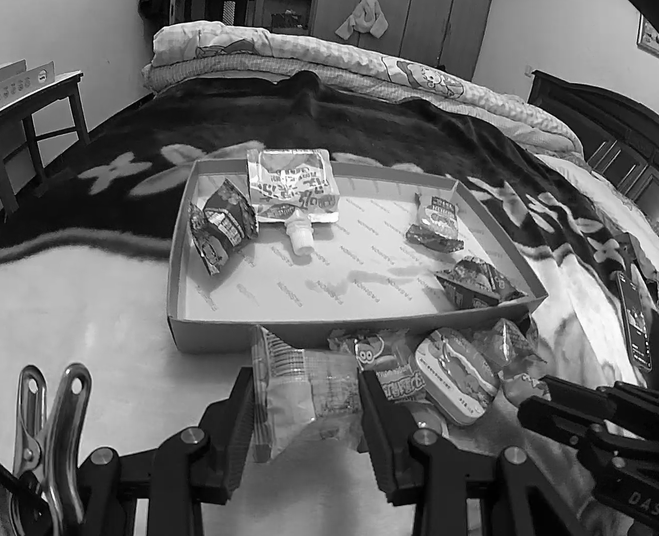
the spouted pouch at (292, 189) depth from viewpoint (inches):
9.0
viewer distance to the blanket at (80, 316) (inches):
6.0
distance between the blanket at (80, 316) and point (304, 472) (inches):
6.6
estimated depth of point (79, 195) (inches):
9.5
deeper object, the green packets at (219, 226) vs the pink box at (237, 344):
green packets
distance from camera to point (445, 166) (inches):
18.5
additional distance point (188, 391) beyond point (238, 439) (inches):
2.5
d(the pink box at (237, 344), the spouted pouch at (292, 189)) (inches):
5.0
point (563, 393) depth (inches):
5.4
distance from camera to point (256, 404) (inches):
3.8
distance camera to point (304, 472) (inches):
4.8
